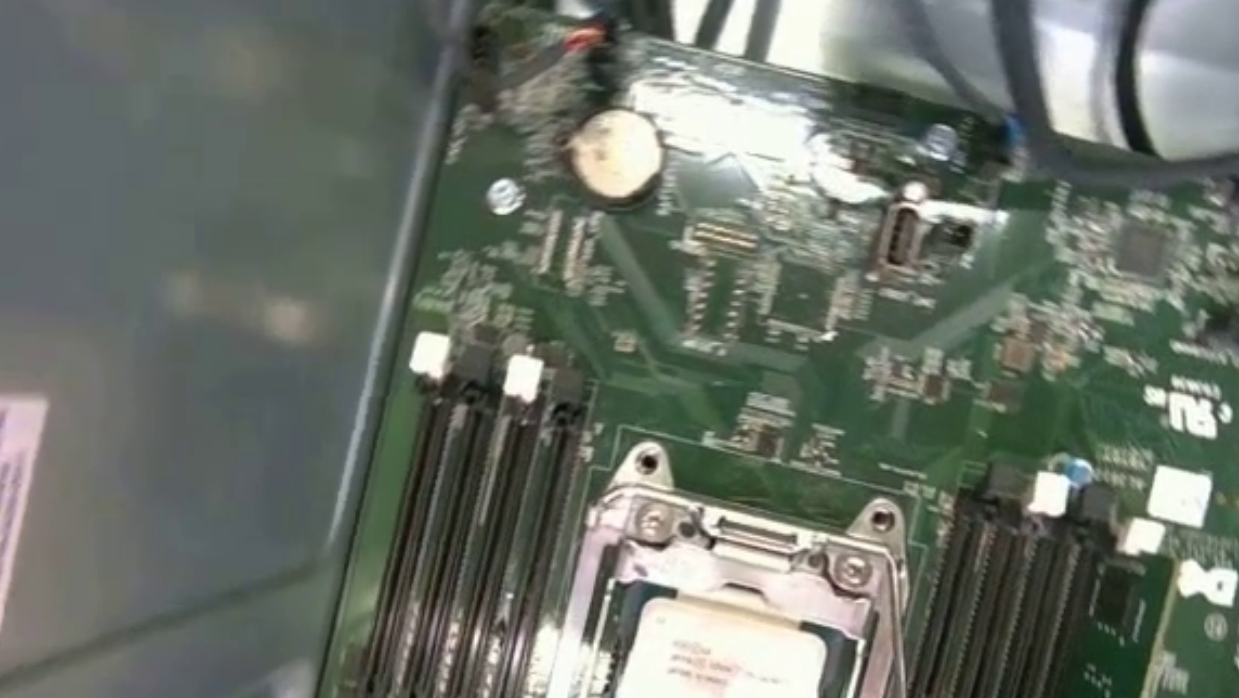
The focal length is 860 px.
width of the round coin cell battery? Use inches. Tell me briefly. 0.8 in or so.
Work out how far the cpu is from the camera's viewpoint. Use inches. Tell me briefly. That's 7.6 in.
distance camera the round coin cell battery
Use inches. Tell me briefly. Maybe 7.6 in.
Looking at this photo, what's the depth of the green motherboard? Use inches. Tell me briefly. Maybe 7.9 in.
